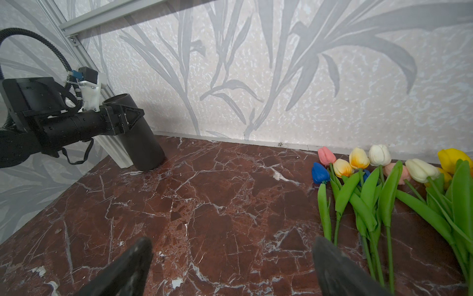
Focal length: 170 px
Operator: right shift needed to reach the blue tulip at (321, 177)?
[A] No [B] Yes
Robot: B
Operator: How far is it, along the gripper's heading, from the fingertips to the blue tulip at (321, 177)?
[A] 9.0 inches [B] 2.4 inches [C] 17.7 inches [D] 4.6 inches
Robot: A
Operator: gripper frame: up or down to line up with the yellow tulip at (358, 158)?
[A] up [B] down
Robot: B
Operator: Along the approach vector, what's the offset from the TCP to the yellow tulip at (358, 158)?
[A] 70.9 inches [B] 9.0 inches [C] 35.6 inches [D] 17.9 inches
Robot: B
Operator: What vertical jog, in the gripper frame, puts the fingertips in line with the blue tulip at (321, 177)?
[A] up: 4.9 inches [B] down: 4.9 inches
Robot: B
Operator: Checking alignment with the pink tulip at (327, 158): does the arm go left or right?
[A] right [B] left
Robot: A
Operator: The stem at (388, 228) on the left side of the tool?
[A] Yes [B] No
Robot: B
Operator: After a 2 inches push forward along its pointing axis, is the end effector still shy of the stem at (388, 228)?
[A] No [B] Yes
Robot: B
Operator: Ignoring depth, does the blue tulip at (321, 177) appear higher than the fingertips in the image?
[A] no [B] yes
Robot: B
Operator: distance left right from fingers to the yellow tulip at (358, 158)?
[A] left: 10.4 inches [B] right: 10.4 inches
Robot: B
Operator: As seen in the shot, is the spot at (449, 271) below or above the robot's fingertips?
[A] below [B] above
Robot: A
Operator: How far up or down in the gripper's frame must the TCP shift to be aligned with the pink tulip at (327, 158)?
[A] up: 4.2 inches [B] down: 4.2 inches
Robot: B
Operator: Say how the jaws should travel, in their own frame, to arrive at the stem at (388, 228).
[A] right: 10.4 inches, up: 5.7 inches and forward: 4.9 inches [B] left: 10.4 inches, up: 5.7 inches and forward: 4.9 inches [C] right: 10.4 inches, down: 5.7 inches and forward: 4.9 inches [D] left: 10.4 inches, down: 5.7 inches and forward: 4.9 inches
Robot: C
